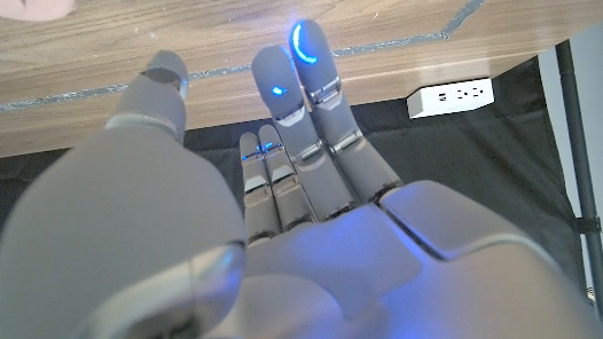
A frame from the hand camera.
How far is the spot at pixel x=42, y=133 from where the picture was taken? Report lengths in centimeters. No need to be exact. 44 centimeters
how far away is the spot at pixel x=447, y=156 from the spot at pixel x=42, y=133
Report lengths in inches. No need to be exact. 31 inches
